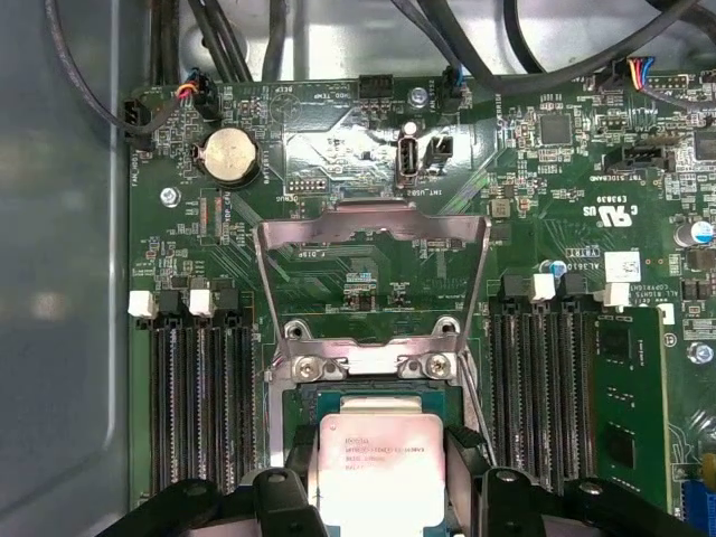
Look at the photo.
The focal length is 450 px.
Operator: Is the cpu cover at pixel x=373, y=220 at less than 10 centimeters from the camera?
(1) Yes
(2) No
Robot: (2)
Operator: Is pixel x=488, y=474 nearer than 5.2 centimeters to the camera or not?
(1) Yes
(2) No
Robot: (2)
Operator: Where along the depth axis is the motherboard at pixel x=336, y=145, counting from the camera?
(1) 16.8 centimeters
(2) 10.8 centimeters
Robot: (1)
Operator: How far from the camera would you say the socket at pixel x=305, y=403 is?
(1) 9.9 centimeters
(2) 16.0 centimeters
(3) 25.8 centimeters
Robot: (2)
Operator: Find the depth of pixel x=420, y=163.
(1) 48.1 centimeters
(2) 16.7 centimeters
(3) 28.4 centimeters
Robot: (2)
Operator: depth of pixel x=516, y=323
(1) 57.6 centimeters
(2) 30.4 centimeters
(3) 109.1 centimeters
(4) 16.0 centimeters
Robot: (4)
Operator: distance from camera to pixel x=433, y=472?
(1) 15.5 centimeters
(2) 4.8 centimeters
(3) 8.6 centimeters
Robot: (1)
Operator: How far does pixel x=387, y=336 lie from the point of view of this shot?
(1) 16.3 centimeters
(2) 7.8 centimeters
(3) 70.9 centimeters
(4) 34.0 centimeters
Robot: (1)
